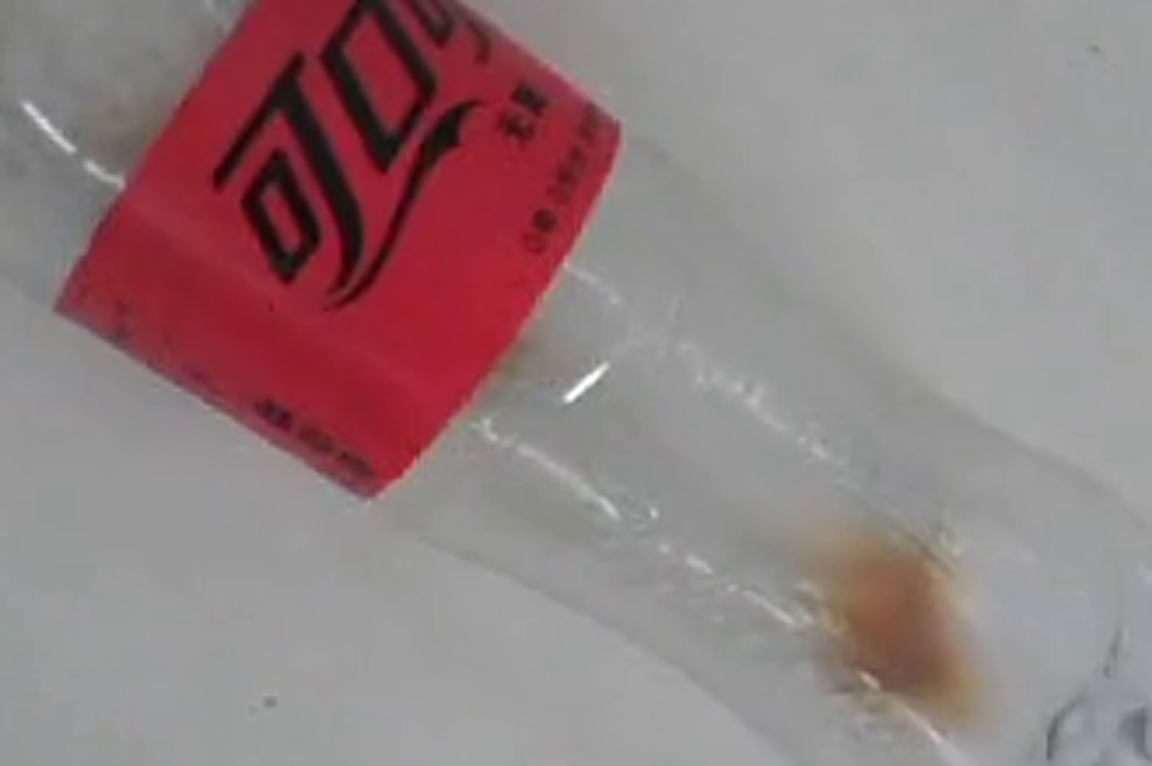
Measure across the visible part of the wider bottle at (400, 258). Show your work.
Physical size ≈ 5.5 cm
Opposite edges: (271, 434), (541, 68)
Apparent size = √((541 − 271)² + (434 − 68)²) = 455 px
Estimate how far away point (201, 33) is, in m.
0.24
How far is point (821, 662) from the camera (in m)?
0.28
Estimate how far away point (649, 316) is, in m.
0.27
